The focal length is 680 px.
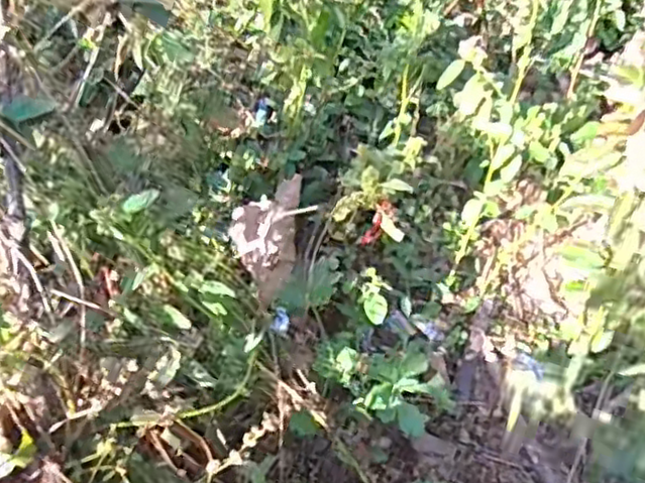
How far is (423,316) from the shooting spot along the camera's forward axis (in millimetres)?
662

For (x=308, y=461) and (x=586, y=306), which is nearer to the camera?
(x=308, y=461)

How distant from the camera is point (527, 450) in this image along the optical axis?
0.603 meters

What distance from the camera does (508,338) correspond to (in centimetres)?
65.1

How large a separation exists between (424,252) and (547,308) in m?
0.127

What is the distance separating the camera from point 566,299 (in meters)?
0.680

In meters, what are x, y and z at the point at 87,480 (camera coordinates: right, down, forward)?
(-0.142, 0.144, 0.402)

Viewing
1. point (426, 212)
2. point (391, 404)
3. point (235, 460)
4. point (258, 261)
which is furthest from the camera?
point (426, 212)

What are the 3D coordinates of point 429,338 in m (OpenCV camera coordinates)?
(0.100, 0.091, 0.652)

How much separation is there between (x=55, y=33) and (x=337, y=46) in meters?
0.303

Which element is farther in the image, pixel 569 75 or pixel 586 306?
pixel 569 75

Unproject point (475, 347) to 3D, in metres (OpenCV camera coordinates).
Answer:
(0.141, 0.098, 0.645)

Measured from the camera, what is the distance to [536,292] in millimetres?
683

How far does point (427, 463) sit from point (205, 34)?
49.1 centimetres

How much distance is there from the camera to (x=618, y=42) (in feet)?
2.492

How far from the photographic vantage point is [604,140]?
0.748 metres

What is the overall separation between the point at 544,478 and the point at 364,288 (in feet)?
0.735

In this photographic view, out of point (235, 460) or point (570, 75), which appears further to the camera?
point (570, 75)

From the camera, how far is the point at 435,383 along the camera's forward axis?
57.0 centimetres

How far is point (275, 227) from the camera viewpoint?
634mm

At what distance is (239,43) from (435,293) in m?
0.351

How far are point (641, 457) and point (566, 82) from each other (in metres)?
0.556

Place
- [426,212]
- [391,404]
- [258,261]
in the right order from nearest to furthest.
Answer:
[391,404] < [258,261] < [426,212]
